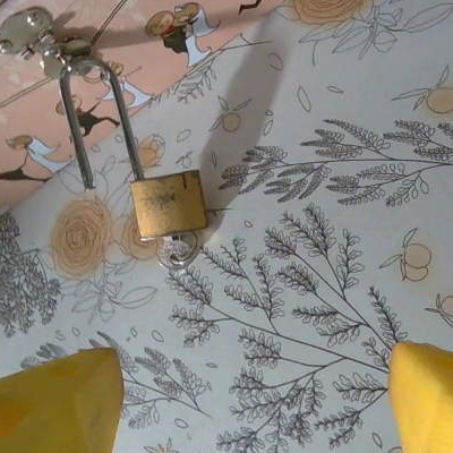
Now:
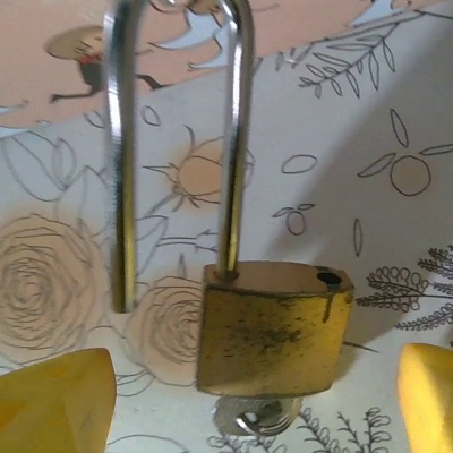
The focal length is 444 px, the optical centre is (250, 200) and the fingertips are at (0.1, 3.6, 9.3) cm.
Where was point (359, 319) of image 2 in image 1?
[221, 196]
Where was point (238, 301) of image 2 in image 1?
[142, 185]
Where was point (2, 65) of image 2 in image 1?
[43, 122]
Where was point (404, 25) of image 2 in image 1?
[217, 58]
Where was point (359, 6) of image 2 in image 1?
[183, 56]
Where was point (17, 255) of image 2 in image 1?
[71, 223]
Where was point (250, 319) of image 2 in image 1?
[150, 192]
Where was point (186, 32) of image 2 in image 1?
[110, 89]
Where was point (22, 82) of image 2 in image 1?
[54, 131]
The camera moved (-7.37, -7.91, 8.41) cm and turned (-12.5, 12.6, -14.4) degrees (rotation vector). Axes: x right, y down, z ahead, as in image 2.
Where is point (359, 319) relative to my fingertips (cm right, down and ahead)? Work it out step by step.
Same point in image 1: (221, 196)
Lens distortion: small
With the camera's turn undone = (221, 196) rotated by (12.5, -12.6, 14.4) degrees = (133, 75)
Parallax in y = 75 - 319 = -244 px
Pixels from centre = 75 - 200 = -125 px
Depth = (focal length * move down - pixels from centre * move ahead) / parallax = (444 * (-7.91) - (-125) * 8.41) / (-244) = (-3512.04 - (-1051.25)) / (-244) = -2460.79 / (-244) = 10.1 cm
Right of the camera = (x - centre x) * depth / focal length = (359 - 250) * 10.1 / 444 = 2.5 cm
Down from the camera = (y - centre y) * depth / focal length = (319 - 200) * 10.1 / 444 = 2.7 cm
From the fingertips = (right, down, depth) - fingertips = (2.5, 2.7, 10.1) - (0.1, 3.6, 9.3) = (2.4, -0.9, 0.8) cm
Is that point where the fingertips would close? maybe
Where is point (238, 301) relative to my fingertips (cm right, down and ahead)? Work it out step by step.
Same point in image 1: (142, 185)
Lens distortion: small
With the camera's turn undone = (142, 185) rotated by (12.5, -12.6, 14.4) degrees = (46, 37)
Parallax in y = 37 - 301 = -264 px
Pixels from centre = 37 - 200 = -163 px
Depth = (focal length * move down - pixels from centre * move ahead) / parallax = (444 * (-7.91) - (-163) * 8.41) / (-264) = (-3512.04 - (-1370.83)) / (-264) = -2141.21 / (-264) = 8.1 cm
Right of the camera = (x - centre x) * depth / focal length = (238 - 250) * 8.1 / 444 = -0.2 cm
Down from the camera = (y - centre y) * depth / focal length = (301 - 200) * 8.1 / 444 = 1.8 cm
From the fingertips = (right, down, depth) - fingertips = (-0.2, 1.8, 8.1) - (0.1, 3.6, 9.3) = (-0.3, -1.8, -1.2) cm
Is that point where the fingertips would close? no
